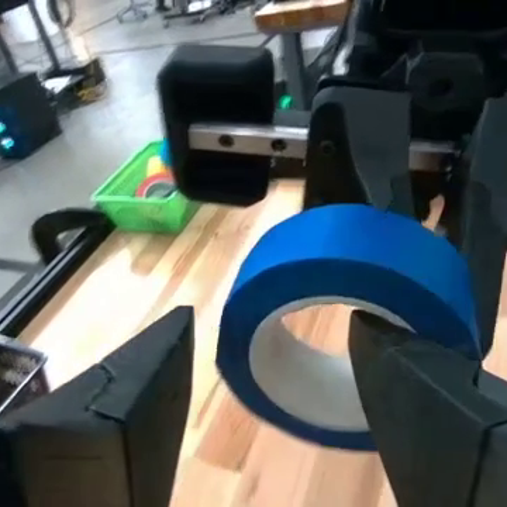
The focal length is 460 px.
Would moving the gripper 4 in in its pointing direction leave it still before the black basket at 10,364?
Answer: Yes.
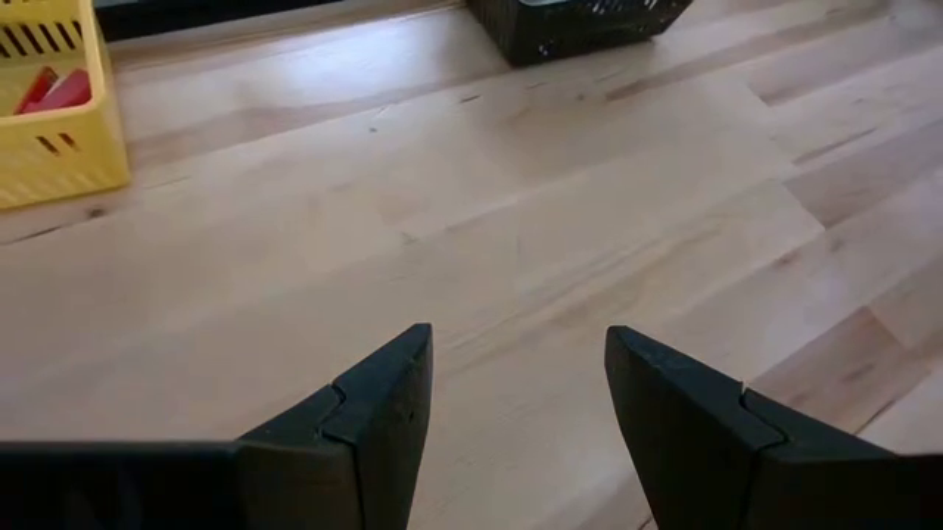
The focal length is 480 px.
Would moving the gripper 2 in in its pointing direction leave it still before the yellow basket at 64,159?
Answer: Yes.
